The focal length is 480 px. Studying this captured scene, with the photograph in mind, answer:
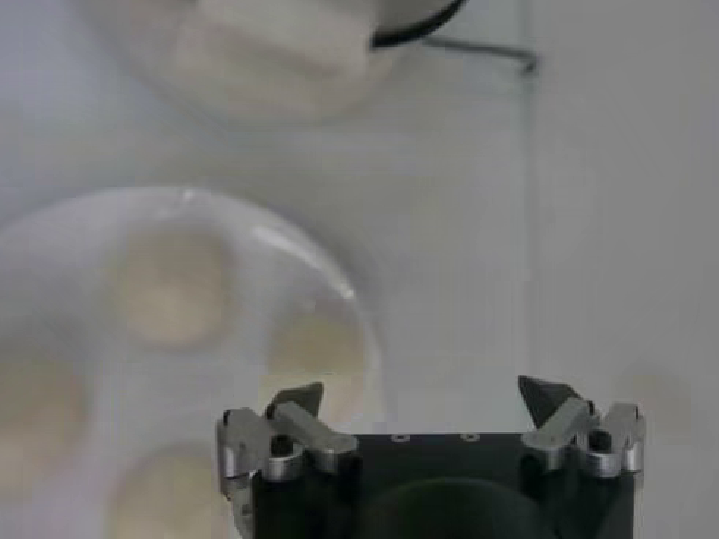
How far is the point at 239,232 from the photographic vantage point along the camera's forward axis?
1.335 feet

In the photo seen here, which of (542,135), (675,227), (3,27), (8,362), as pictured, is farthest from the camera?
(542,135)

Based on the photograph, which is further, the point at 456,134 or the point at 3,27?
the point at 456,134

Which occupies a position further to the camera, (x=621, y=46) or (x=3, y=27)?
(x=621, y=46)

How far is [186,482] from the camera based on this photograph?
36.5 cm

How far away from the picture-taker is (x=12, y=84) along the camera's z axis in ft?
1.217

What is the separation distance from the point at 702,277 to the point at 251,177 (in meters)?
0.410

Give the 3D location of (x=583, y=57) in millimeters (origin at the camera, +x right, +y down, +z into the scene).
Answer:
(217, -205, 452)

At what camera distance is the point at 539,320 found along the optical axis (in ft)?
1.517

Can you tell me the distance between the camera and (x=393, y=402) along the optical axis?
450 mm

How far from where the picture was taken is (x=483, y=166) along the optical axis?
18.84 inches

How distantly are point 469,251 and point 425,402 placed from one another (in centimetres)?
15.2

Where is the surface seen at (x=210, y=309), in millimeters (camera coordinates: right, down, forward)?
(-117, 32, 393)

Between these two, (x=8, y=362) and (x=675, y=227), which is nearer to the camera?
(x=8, y=362)

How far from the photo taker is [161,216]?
1.245 ft

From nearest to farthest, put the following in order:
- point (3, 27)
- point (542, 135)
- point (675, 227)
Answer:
point (3, 27) → point (675, 227) → point (542, 135)

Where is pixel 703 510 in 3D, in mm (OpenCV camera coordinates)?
(286, 200, 370)

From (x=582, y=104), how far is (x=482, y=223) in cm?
14.8

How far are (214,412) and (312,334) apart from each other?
9.9 centimetres

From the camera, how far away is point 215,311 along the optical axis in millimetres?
395

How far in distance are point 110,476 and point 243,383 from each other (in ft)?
0.353

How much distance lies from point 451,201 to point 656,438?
0.917 ft

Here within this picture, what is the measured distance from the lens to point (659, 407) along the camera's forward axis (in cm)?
38.7
